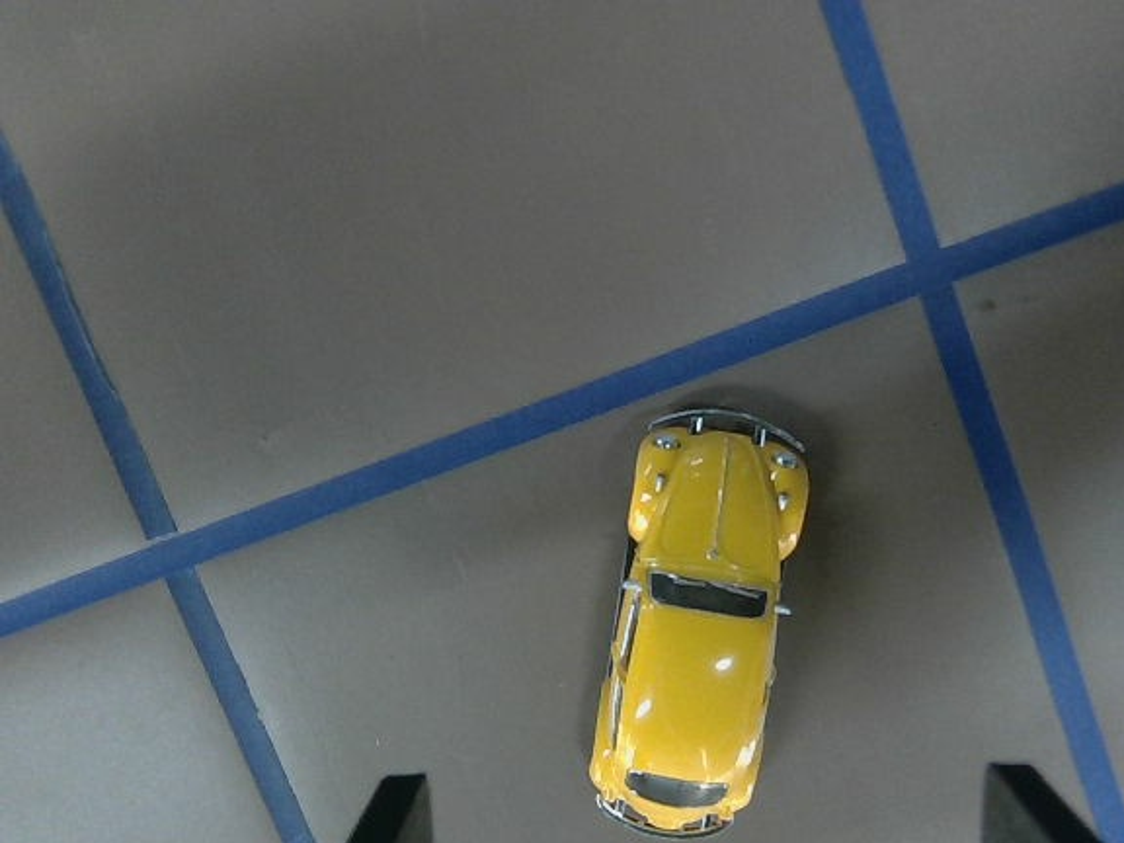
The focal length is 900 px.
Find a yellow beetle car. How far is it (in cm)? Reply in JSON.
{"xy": [722, 486], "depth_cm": 22.3}
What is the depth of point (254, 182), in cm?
23.8
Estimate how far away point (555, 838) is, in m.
0.260
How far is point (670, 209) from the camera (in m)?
0.233
